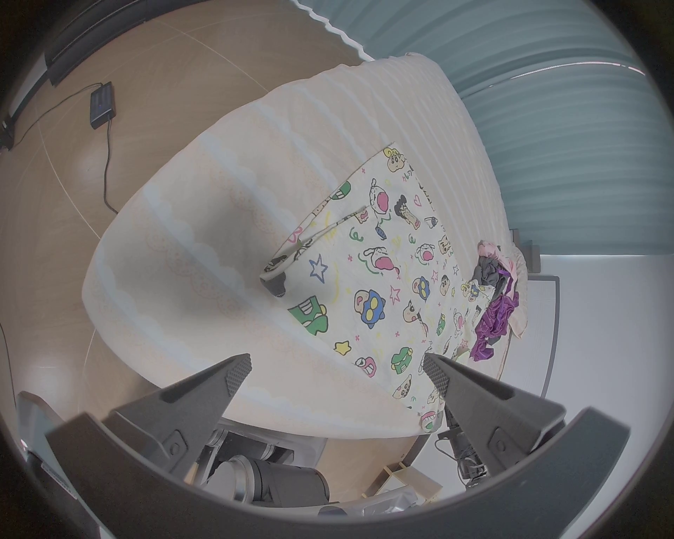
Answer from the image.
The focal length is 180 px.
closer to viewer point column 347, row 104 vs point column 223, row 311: Point column 223, row 311
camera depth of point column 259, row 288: 0.16 meters
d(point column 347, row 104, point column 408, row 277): 0.29 meters
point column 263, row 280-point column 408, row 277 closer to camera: Point column 263, row 280
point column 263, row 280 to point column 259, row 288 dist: 0.02 meters
